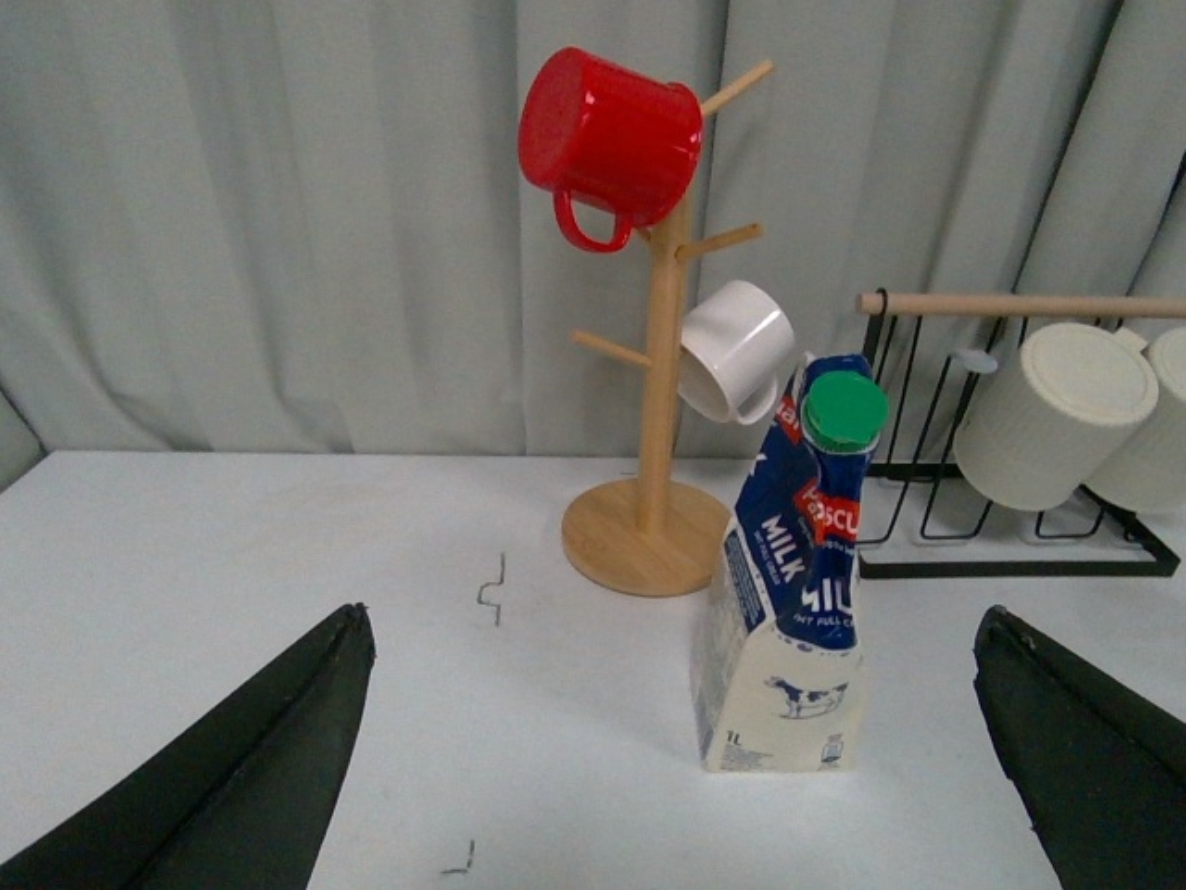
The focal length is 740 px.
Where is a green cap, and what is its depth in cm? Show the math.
Position in the image: (845, 406)
Edges: (803, 411), (886, 411)
Span in the image = 886 - 803 = 83 px
Actual span ~ 3.1 cm
Distance from the camera = focal length * actual span / span in the image = 740 * 3.1 / 83 = 27.6 cm
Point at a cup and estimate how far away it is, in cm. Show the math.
Position in the image: (606, 134)
Edges: (573, 243), (632, 71)
Span in the image = sqrt((632 - 573)**2 + (243 - 71)**2) = 182 px
Actual span ~ 8.6 cm
Distance from the camera = focal length * actual span / span in the image = 740 * 8.6 / 182 = 35.0 cm
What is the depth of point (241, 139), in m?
0.477
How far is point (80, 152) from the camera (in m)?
0.476
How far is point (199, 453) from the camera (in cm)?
64.1
